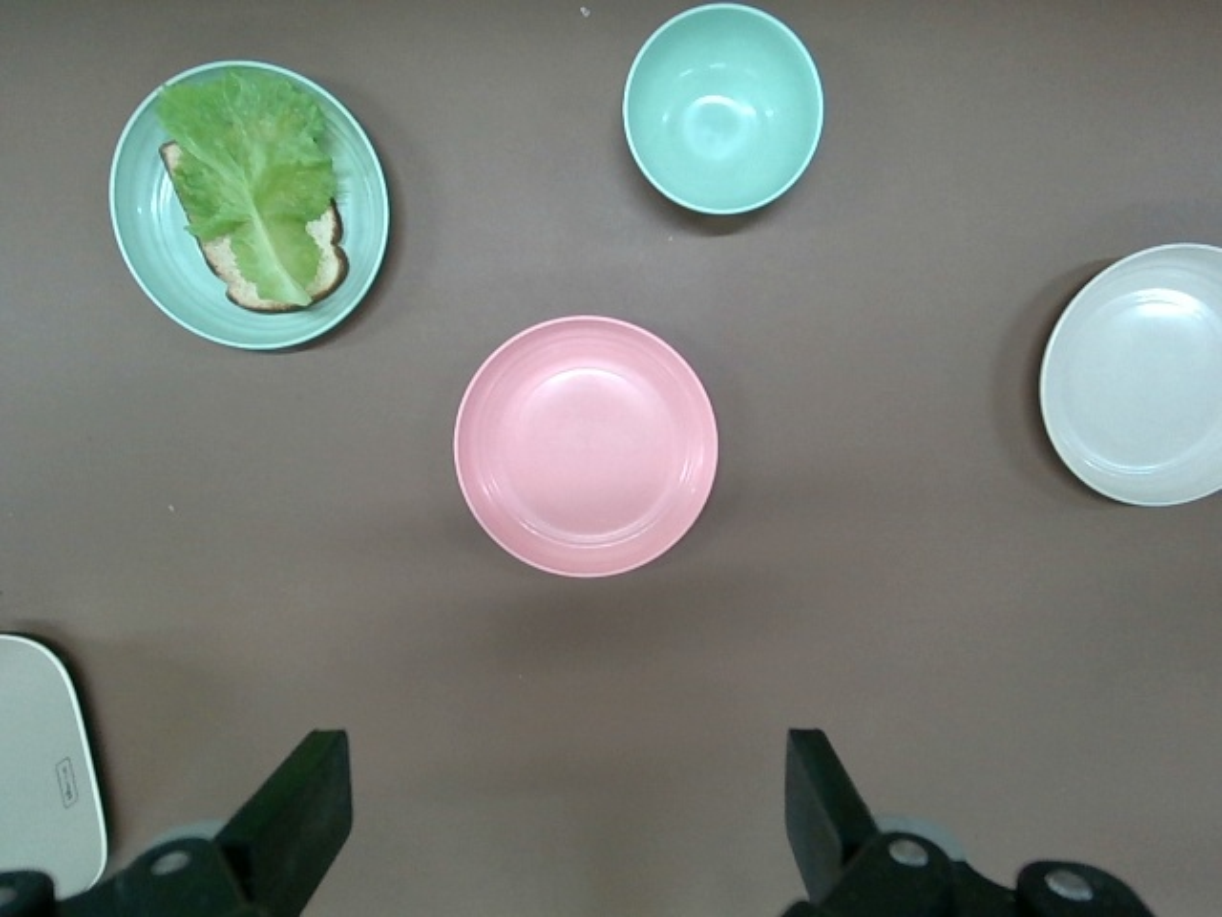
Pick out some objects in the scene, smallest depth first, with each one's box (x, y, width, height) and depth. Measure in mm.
green lettuce leaf: [157, 71, 179, 235]; 517 mm
mint green bowl: [622, 4, 201, 210]; 534 mm
mint green plate: [109, 61, 281, 289]; 540 mm
bread slice: [160, 141, 189, 172]; 542 mm
white plate: [1041, 245, 181, 261]; 569 mm
pink plate: [454, 317, 264, 260]; 577 mm
white plastic device: [0, 634, 107, 264]; 605 mm

